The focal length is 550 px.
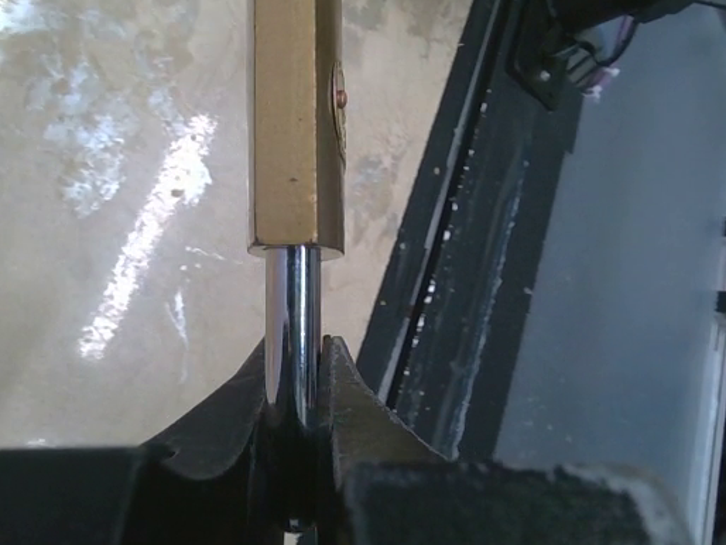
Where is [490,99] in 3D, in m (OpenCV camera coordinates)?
(0.102, -0.139, 0.440)

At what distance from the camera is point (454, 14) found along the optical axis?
0.418m

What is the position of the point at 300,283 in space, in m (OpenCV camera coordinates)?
(-0.010, 0.002, 0.083)

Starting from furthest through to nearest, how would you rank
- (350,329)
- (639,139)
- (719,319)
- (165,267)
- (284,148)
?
(719,319) > (639,139) > (350,329) > (165,267) > (284,148)

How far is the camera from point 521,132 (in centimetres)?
46.2

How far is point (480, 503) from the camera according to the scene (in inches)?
1.29

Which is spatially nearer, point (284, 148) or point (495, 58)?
point (284, 148)

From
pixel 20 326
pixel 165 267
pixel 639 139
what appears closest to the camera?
pixel 20 326

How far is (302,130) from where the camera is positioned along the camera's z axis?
75 millimetres

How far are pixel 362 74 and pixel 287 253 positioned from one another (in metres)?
0.300

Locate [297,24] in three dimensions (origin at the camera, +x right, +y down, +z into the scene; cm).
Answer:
(-0.9, -3.4, 7.4)

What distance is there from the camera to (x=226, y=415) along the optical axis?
0.088 m

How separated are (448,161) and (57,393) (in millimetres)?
297

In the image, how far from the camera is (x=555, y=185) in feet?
1.609

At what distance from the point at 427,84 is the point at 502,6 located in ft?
0.426

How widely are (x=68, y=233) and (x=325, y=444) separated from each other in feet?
0.677

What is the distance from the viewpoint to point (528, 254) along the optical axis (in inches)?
18.13

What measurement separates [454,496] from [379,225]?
13.07 inches

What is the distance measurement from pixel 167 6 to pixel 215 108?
5.5cm

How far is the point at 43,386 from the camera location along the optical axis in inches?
9.07

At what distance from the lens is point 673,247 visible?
655 mm

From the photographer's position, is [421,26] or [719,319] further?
[719,319]

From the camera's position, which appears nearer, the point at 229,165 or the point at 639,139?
the point at 229,165
